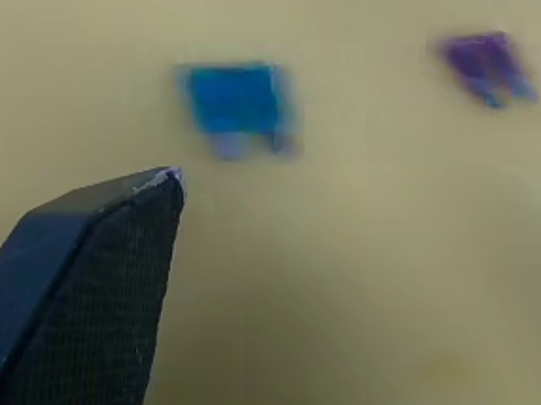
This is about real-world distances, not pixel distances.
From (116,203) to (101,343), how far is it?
0.59 inches

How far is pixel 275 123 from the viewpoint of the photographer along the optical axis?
0.487ft

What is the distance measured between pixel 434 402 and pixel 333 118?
0.064 meters

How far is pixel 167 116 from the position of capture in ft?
0.489

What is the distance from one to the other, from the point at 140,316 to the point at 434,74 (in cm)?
10.8

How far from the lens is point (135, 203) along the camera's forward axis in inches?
3.43

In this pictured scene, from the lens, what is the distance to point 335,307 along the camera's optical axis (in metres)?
0.129

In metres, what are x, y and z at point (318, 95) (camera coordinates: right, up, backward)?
(0.011, 0.023, -0.162)

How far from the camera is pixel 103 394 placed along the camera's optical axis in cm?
7.9

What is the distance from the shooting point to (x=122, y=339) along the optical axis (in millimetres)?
84

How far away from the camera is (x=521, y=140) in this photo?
6.55 inches

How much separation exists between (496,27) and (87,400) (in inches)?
5.96

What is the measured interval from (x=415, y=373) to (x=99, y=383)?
63 mm

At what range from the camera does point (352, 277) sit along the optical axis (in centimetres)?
13.4

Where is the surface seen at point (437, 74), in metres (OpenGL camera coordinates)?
(0.040, 0.030, -0.174)

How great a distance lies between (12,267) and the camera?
7.1 centimetres

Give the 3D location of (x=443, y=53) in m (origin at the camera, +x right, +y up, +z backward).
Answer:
(0.043, 0.036, -0.178)
